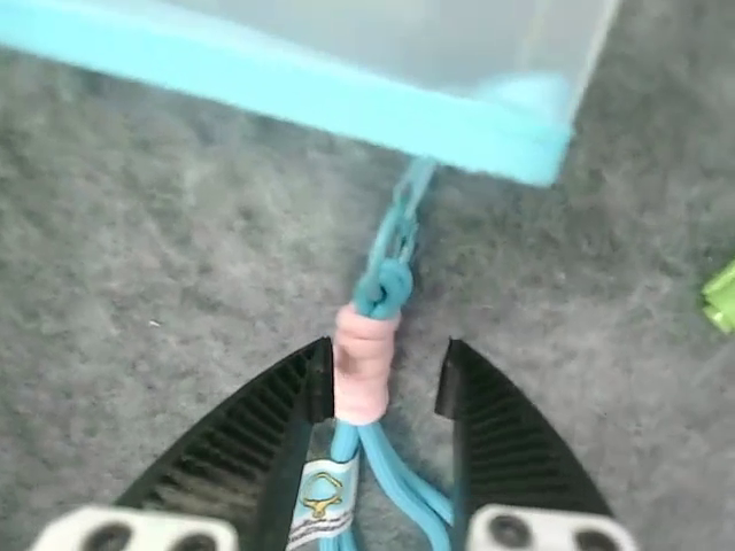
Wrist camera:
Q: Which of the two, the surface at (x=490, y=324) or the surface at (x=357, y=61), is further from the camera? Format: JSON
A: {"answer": "surface at (x=490, y=324)"}
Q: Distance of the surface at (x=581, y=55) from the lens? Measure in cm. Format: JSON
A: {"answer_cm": 10.9}
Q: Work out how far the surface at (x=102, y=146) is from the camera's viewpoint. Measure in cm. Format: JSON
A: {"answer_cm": 11.8}
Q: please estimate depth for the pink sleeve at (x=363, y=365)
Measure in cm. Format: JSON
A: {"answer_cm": 12.3}
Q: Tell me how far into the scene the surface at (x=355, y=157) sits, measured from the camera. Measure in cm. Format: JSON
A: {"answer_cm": 11.8}
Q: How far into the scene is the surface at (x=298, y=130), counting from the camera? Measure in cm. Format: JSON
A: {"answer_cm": 11.6}
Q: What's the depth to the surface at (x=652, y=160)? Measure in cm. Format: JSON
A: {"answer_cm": 11.7}
